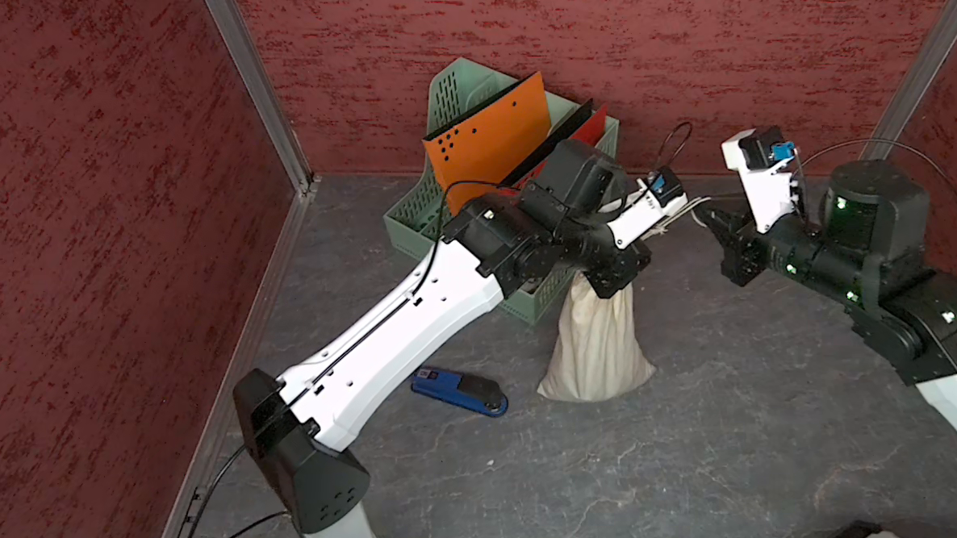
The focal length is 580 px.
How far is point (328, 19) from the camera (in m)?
0.99
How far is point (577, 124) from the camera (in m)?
0.87
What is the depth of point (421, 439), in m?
0.88
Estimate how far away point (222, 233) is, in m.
0.99
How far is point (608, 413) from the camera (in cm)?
91.2
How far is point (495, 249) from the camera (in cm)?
48.5
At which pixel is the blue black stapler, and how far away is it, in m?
(483, 396), 0.924 m
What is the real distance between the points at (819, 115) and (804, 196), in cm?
66.2
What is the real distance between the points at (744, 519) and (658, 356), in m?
0.27
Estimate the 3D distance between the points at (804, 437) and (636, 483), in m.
0.27
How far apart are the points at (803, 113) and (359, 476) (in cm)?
102.7
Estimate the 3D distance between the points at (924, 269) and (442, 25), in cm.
80.8
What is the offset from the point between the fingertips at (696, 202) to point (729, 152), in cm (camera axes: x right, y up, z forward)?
0.7, 4.2, -9.5
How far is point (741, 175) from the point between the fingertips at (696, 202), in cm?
10.7
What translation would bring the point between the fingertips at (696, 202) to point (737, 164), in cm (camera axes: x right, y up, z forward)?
1.1, 3.0, -10.6
